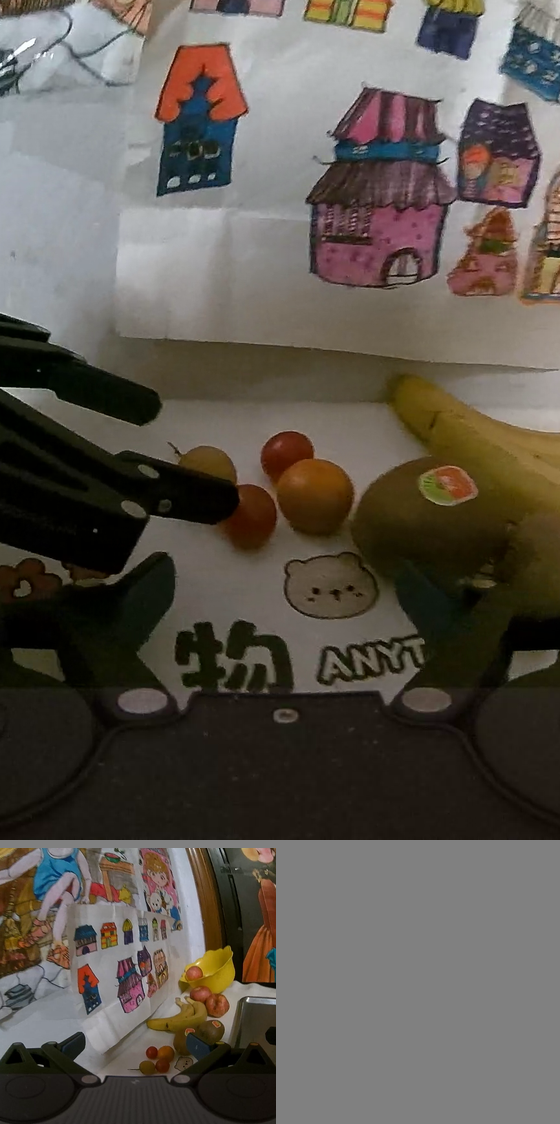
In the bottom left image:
Which one is less deep in the scene, the spot at (190, 910) or the tomatoes at (162, 1066)?
tomatoes at (162, 1066)
does the spot at (161, 980) sit closer to the lens than the bananas at (179, 1020) does
No.
Range to the spot at (176, 1045) in cm? Just the number.
27.6
Please estimate how far the spot at (19, 1008) lies from the tomatoes at (162, 1066). Report lengths in cm. Just the number.
24.0
Between the spot at (190, 1063) and the spot at (53, 960), which is further from where the shot was taken?
spot at (190, 1063)
What distance is there between the spot at (21, 971) and the bananas at (179, 1020) in cm? Just the number.
31.4
